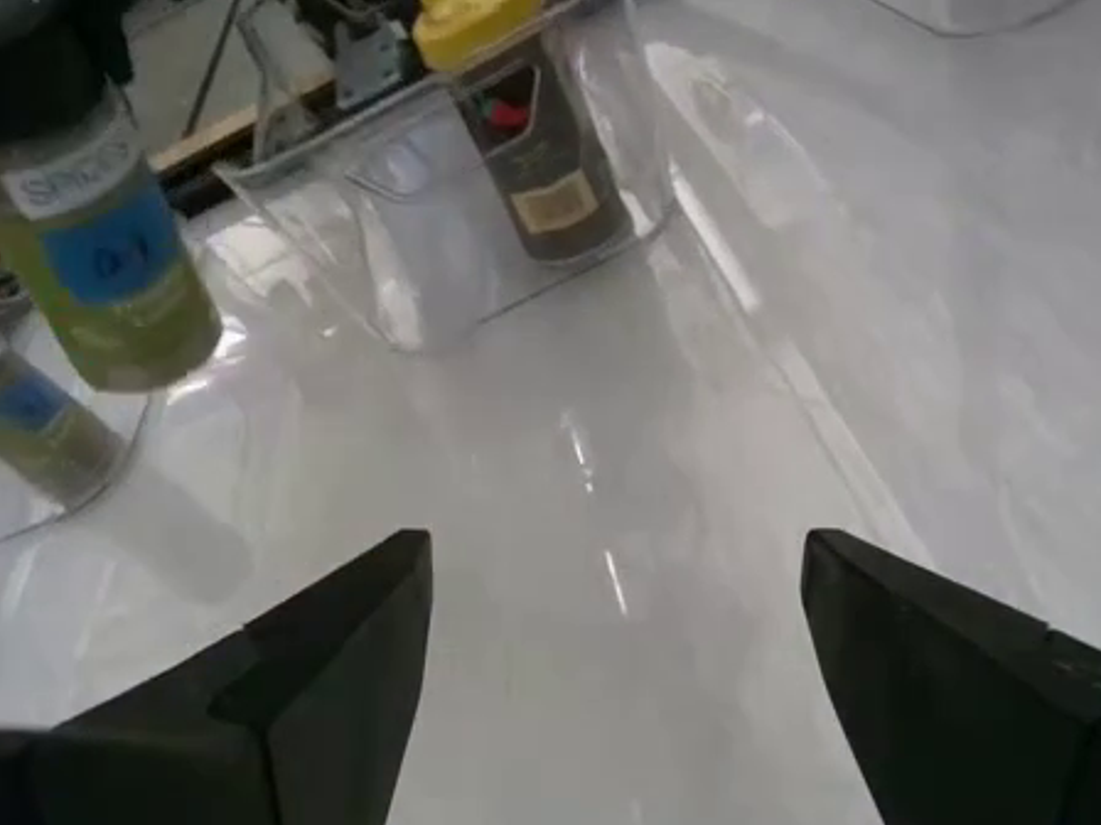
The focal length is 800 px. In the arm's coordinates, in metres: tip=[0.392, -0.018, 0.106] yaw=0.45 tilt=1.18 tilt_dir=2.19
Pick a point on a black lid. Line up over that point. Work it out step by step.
Black lid: pixel (3, 79)
Going straight down, the gripper lands at: (772, 820)
Error right in the picture ≈ -0.112 m
Error up in the picture ≈ 0.113 m
Picture right, in the arm's axes = (cos(yaw), sin(yaw)) = (cos(0.45), sin(0.45)) = (0.900, 0.435)
Picture up, in the arm's axes = (-sin(yaw), cos(yaw)) = (-0.435, 0.900)
Move = error right × picture right + error up × picture up = -0.112 × (0.900, 0.435) + 0.113 × (-0.435, 0.900) = (-0.150, 0.053) m
Target = tip + move = (0.392, -0.018) + (-0.150, 0.053) = (0.242, 0.035) m
Length of the move = √((-0.150)² + 0.053²) = 0.159 m
Lined up before the move (within 0.02 m)? 0.159 ≥ 0.02, so no
